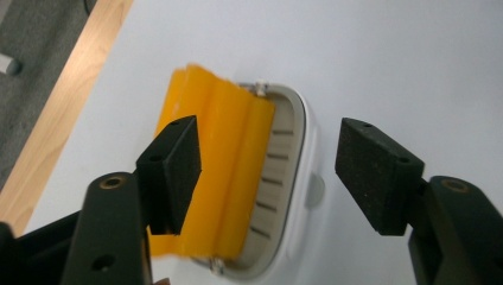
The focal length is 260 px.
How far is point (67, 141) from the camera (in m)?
0.244
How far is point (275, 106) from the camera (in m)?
0.203
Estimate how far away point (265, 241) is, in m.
0.173
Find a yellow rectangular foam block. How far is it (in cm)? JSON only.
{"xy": [235, 114], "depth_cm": 18.5}
